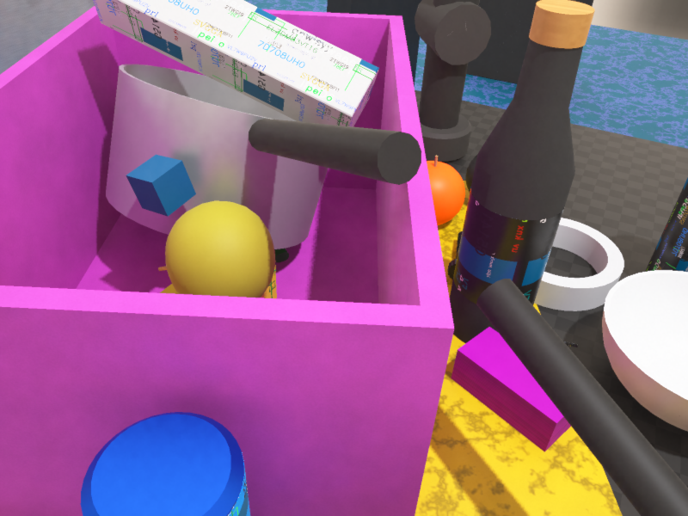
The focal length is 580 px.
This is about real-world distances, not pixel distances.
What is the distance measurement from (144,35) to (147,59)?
114 millimetres

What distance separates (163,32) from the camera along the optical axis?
399 mm

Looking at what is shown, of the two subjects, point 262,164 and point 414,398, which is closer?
point 414,398

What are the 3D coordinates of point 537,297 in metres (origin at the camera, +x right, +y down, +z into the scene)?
(0.154, 0.031, 0.465)

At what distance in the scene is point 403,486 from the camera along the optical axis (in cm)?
26.2

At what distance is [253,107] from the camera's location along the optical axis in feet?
1.756

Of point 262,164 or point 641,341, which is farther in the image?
point 641,341

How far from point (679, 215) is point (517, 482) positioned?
0.798ft

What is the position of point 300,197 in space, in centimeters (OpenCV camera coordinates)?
(-3.2, -4.5, 43.2)

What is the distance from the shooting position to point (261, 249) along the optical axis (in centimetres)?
35.0

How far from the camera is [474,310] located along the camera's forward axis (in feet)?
1.347

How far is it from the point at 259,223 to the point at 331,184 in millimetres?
244

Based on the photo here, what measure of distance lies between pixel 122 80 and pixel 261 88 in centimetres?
9.5

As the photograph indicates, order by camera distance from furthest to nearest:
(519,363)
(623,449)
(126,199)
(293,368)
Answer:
(126,199) → (519,363) → (623,449) → (293,368)

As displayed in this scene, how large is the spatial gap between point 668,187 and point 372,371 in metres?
0.545

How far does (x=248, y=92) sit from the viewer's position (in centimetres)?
41.7

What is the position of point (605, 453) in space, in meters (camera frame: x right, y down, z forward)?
(0.110, 0.082, 0.244)

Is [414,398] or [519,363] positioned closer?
[414,398]

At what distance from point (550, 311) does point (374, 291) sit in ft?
0.461

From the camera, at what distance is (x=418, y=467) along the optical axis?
252 millimetres

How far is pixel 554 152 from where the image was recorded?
0.337 m

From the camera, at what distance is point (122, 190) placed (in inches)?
16.34

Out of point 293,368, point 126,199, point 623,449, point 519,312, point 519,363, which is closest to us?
point 293,368
